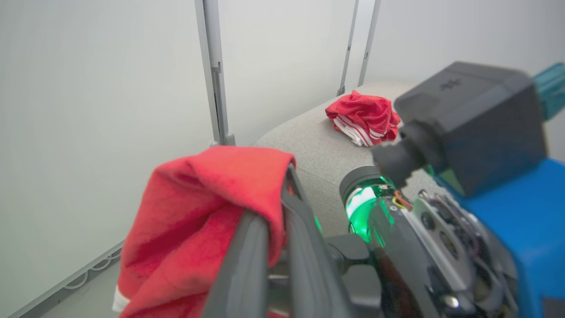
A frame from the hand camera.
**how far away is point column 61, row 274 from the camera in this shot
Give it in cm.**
49.8 centimetres.

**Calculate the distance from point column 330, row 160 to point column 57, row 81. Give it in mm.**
571 millimetres.

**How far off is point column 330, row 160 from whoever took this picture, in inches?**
19.1 inches.

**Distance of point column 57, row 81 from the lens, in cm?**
39.4 centimetres.

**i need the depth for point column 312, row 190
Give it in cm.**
46.5 centimetres.

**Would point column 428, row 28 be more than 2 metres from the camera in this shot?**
Nope.

